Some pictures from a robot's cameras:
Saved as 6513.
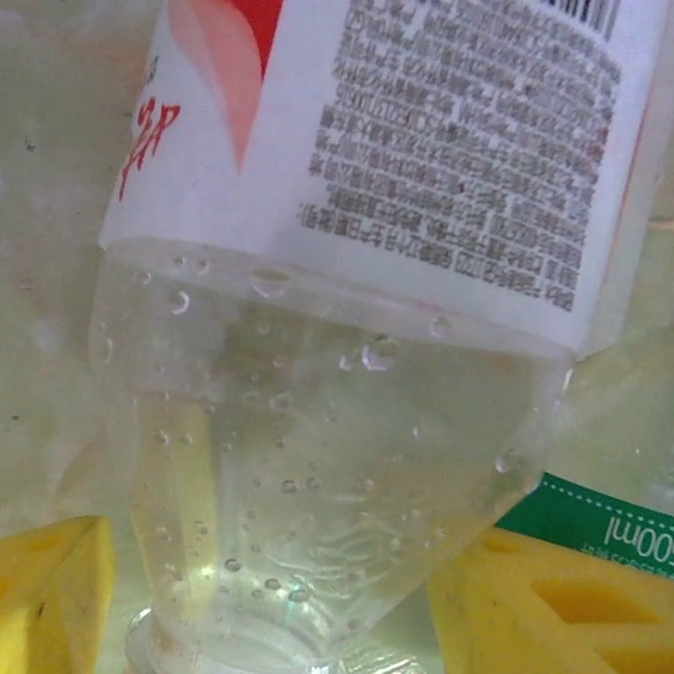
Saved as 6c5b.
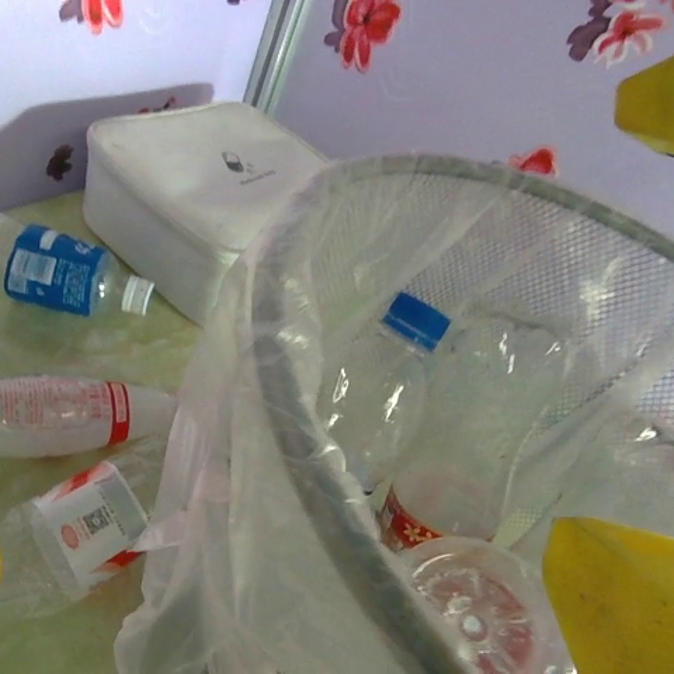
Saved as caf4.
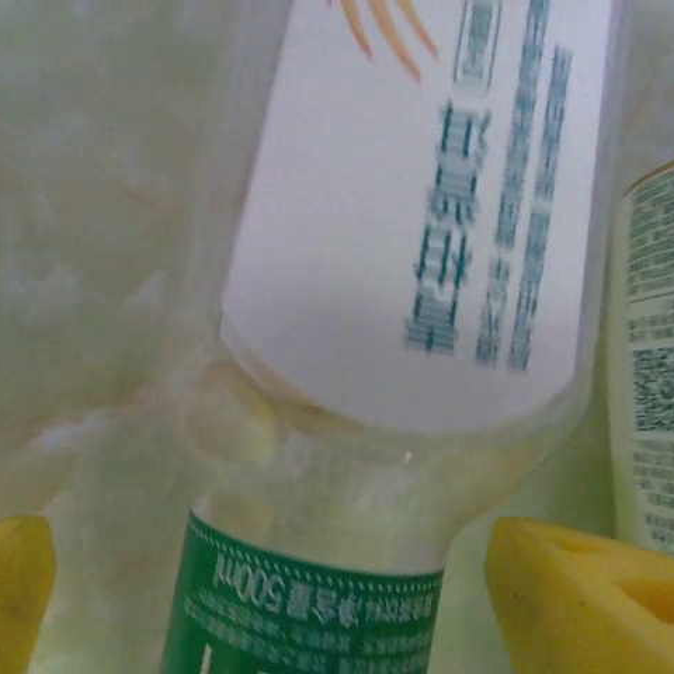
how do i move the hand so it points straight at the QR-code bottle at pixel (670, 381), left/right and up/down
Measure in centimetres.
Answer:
That's 7.7 cm to the right and 1.3 cm up.
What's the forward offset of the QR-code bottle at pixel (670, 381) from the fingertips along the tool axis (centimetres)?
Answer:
Around 2.1 cm forward.
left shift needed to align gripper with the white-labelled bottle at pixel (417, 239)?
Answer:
no
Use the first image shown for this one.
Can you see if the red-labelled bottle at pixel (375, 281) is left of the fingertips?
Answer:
no
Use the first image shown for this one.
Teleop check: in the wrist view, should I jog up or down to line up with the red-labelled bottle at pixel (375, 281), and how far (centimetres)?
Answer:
Around 5.1 cm up, I think.
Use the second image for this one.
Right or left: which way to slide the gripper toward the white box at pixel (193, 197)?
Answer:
Pretty sure it's left.
